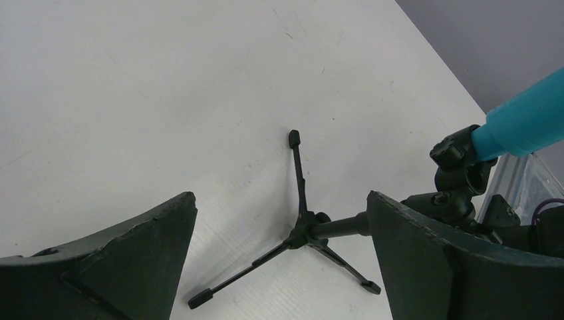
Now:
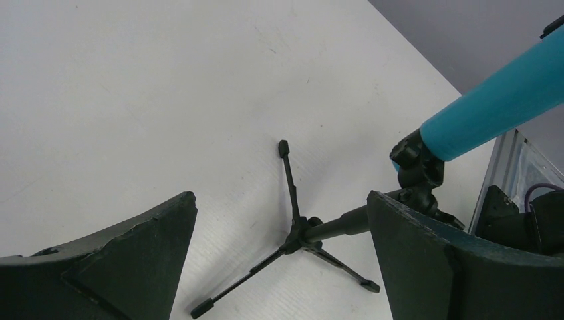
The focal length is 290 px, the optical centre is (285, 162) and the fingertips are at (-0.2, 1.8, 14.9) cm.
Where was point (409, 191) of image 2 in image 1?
[445, 194]
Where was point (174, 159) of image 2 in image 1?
[180, 140]
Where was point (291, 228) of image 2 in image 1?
[297, 222]
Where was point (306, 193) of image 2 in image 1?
[314, 187]
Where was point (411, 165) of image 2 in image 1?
[452, 167]
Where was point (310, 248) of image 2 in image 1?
[316, 244]
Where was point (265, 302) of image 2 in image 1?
[265, 296]
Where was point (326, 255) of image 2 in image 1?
[331, 253]
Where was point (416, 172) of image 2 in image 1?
[457, 175]
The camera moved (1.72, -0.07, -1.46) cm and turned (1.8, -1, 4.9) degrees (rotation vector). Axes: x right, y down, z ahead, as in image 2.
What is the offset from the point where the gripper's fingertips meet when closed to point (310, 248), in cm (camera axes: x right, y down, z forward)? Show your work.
Match in image 1: (316, 244)
Lens distortion: small
With the camera's turn undone = (316, 244) rotated by (-1.8, 1, -4.9) degrees = (329, 251)
Shift in x = 329 − 310 = 19 px
Pixels from centre = 329 − 285 = 44 px
Depth = (focal length × move right − pixels from centre × move ahead) / shift = (290 × 1.72 − 44 × (-1.46)) / 19 = (498.8 − (-64.24)) / 19 = 563.04 / 19 = 29.6 cm
Right of the camera = (x − centre x) × depth / focal length = (310 − 285) × 29.6 / 290 = 2.6 cm
Down from the camera = (y − centre y) × depth / focal length = (248 − 162) × 29.6 / 290 = 8.8 cm
From the fingertips = (right, down, depth) − fingertips = (2.6, 8.8, 29.6) − (-0.2, 1.8, 14.9) = (2.8, 7.0, 14.7) cm
Between the fingers? no
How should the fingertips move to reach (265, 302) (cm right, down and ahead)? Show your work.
Match in image 1: (265, 296)
Lens distortion: small
With the camera's turn undone = (265, 296) rotated by (-1.8, 1, -4.9) degrees = (282, 308)
Shift in x = 282 − 265 = 17 px
Pixels from centre = 282 − 285 = -3 px
Depth = (focal length × move right − pixels from centre × move ahead) / shift = (290 × 1.72 − (-3) × (-1.46)) / 17 = (498.8 − 4.38) / 17 = 494.42 / 17 = 29.1 cm
Right of the camera = (x − centre x) × depth / focal length = (265 − 285) × 29.1 / 290 = -2.0 cm
Down from the camera = (y − centre y) × depth / focal length = (302 − 162) × 29.1 / 290 = 14.0 cm
From the fingertips = (right, down, depth) − fingertips = (-2.0, 14.0, 29.1) − (-0.2, 1.8, 14.9) = (-1.8, 12.2, 14.2) cm
Between the fingers? no
